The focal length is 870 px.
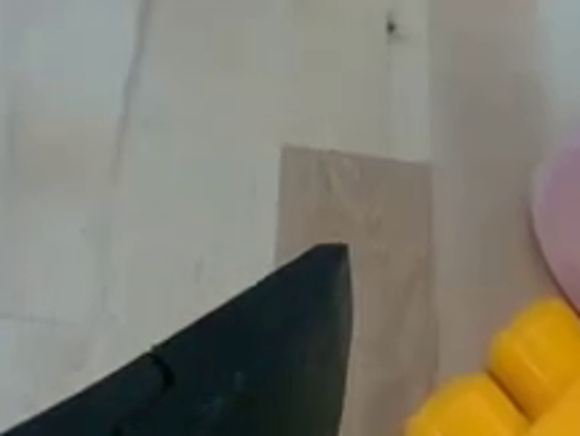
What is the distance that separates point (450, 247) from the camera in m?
0.252

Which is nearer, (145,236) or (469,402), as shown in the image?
(469,402)

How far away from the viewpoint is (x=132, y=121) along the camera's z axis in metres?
0.250

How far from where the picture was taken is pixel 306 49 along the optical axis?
0.890 ft

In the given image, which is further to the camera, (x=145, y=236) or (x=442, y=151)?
(x=442, y=151)

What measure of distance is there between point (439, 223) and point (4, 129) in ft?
0.393

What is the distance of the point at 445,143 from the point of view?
26.7cm

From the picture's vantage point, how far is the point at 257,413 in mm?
75

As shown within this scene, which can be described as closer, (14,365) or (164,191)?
(14,365)

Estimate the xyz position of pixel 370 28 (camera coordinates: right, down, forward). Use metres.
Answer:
(0.026, -0.062, 0.279)

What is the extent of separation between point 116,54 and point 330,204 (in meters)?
0.074

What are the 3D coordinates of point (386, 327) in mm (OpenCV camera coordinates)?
(27, 30, 239)

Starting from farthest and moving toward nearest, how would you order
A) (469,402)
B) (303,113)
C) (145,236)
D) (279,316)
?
1. (303,113)
2. (145,236)
3. (469,402)
4. (279,316)

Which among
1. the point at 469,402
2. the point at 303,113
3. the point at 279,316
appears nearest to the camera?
the point at 279,316

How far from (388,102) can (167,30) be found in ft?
0.227

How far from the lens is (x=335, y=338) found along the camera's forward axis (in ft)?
0.317

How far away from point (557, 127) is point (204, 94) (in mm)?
114

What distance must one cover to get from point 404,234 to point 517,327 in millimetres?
46

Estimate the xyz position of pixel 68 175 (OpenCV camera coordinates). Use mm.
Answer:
(-56, -12, 241)

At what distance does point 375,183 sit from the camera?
10.10 inches

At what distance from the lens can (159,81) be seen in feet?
0.841

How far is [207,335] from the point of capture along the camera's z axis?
8.2cm

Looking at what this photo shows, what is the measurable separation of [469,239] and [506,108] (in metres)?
0.051
